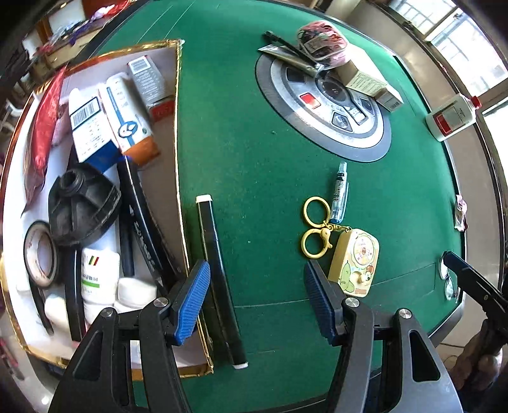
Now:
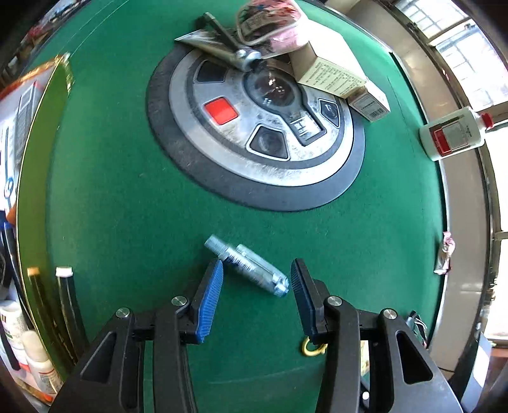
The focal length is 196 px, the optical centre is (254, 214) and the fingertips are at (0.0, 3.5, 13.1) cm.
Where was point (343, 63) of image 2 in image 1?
[372, 73]
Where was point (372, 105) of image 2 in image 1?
[391, 100]
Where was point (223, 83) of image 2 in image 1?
[305, 84]
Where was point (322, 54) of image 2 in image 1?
[360, 68]
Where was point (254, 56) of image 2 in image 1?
[321, 68]
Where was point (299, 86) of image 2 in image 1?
[346, 89]
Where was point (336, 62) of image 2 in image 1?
[368, 73]
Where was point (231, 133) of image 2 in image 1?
[320, 114]
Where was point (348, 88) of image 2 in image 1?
[375, 89]
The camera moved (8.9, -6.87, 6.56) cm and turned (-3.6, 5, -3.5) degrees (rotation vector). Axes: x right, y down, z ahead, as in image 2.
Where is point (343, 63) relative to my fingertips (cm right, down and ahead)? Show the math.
Match in image 1: (372, 73)
Lens distortion: too large to triangulate
Estimated depth ≈ 13.8 cm
Right of the camera ≈ 9.0 cm
Down from the camera ≈ -15.4 cm
Offset = (right, down, depth) - fingertips = (9.0, -15.4, 13.8) - (0.0, 3.5, 13.1) = (9.0, -18.9, 0.7) cm
Would the fingertips close on that exact spot? no
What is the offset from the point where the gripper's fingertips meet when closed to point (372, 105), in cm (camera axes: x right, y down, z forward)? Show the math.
Match in image 1: (391, 100)
Lens distortion: too large to triangulate
Estimated depth ≈ 17.3 cm
Right of the camera ≈ 13.9 cm
Down from the camera ≈ -12.9 cm
Offset = (right, down, depth) - fingertips = (13.9, -12.9, 17.3) - (0.0, 3.5, 13.1) = (13.9, -16.4, 4.2) cm
Would the fingertips close on that exact spot? no
